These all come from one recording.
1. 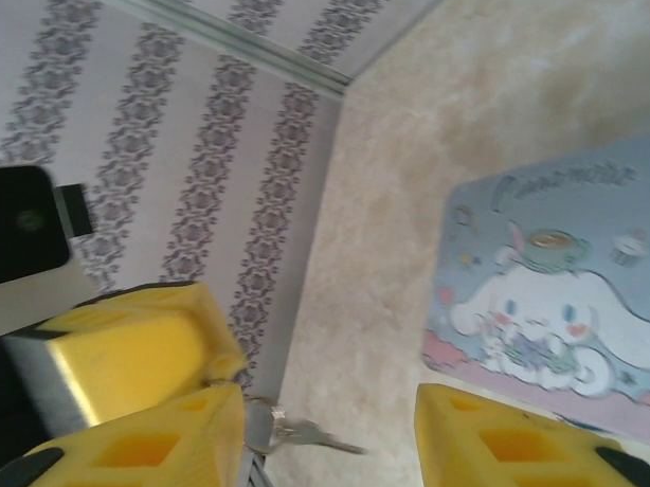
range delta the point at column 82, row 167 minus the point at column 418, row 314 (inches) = 9.9
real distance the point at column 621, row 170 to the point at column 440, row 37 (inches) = 15.8
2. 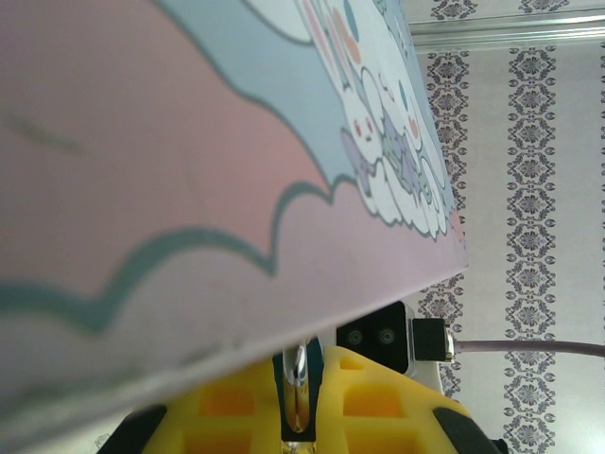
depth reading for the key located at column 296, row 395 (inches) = 2.8
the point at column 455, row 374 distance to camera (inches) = 23.5
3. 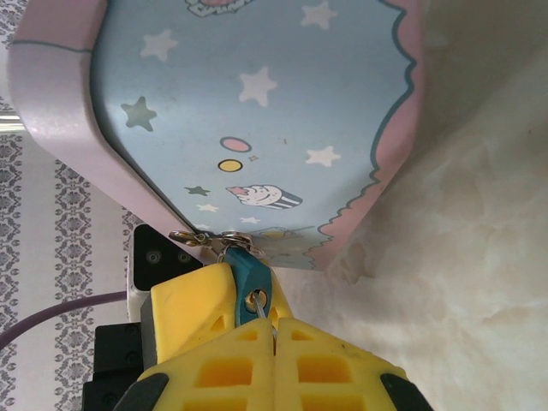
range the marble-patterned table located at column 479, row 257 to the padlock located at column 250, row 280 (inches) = 3.7
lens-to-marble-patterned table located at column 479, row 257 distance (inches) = 5.4
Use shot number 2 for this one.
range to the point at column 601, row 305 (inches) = 22.1
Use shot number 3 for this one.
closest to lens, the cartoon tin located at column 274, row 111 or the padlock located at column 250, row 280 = cartoon tin
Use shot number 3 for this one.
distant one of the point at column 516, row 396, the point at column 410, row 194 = point at column 410, row 194
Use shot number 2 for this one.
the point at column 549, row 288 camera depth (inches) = 22.8
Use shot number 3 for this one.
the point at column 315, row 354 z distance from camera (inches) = 2.8
